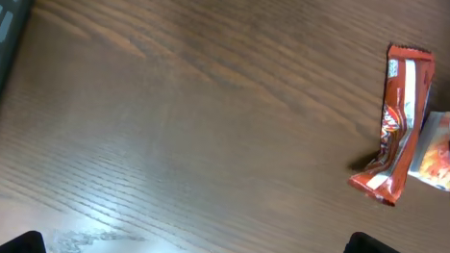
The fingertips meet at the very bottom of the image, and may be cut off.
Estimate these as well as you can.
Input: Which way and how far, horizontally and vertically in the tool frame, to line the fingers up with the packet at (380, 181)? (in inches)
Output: Move 7.6 in right and 4.2 in down.
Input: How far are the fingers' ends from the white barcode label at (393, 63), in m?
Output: Looks like 0.348 m.
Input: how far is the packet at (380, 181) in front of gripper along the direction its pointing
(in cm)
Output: Close to 19.8 cm.
